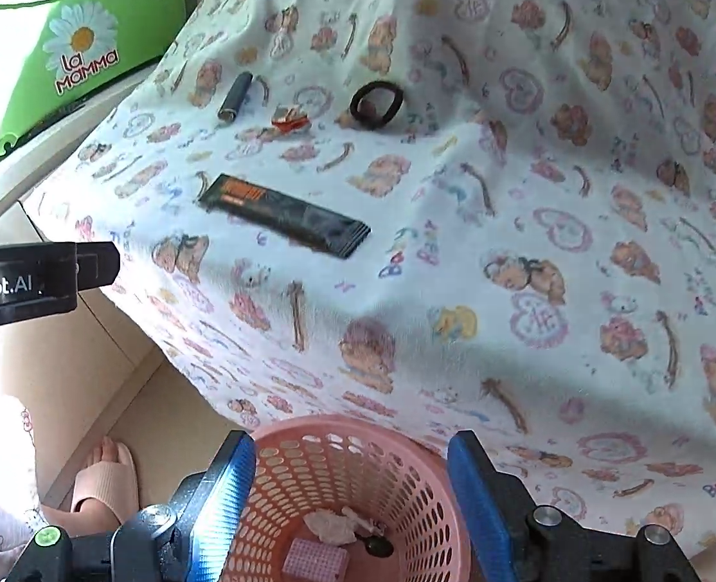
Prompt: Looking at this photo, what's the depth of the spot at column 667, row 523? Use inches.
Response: Approx. 5.7 in.

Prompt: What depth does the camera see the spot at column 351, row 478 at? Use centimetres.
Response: Approx. 40.6 cm.

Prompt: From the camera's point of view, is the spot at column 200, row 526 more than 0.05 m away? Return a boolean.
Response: True

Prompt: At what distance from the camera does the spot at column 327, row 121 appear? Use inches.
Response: Approx. 10.9 in.

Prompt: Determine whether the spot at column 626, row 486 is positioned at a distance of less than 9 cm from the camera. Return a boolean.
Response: False

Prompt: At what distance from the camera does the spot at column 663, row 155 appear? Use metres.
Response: Approx. 0.227 m.

